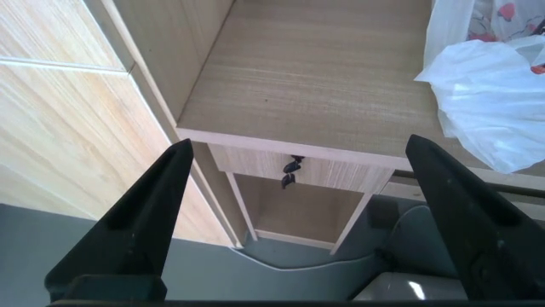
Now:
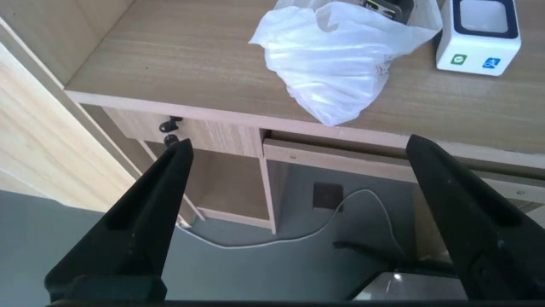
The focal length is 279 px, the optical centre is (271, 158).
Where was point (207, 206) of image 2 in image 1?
[264, 228]
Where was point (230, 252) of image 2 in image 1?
[287, 275]
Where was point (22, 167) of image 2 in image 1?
[81, 195]
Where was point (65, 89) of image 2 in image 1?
[177, 126]
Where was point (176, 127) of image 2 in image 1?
[299, 166]
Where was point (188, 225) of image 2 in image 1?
[241, 246]
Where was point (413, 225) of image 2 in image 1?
hidden
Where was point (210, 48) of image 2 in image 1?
[331, 76]
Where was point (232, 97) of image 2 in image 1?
[378, 137]
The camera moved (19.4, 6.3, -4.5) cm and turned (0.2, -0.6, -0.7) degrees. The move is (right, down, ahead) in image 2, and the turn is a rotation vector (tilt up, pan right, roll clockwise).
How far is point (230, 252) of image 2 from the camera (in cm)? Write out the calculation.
Match in image 1: (287, 275)
Lens distortion: small
Corrected for the turn = (287, 275) rotated by (-0.2, 0.6, 0.7) degrees = (289, 276)
Parallax in x = 289 - 230 = 59 px
Pixels from centre = 289 - 271 = 18 px
Depth = (focal length * move right - pixels from centre * move ahead) / parallax = (279 * 19.4 - 18 * (-4.5)) / 59 = (5412.6 - (-81)) / 59 = 5493.6 / 59 = 93.1 cm
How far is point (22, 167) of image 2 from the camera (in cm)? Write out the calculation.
Match in image 1: (81, 195)
Lens distortion: small
Corrected for the turn = (81, 195) rotated by (-0.2, 0.6, 0.7) degrees = (85, 193)
Parallax in x = 85 - 22 = 63 px
Pixels from centre = 85 - 271 = -186 px
Depth = (focal length * move right - pixels from centre * move ahead) / parallax = (279 * 19.4 - (-186) * (-4.5)) / 63 = (5412.6 - 837) / 63 = 4575.6 / 63 = 72.6 cm
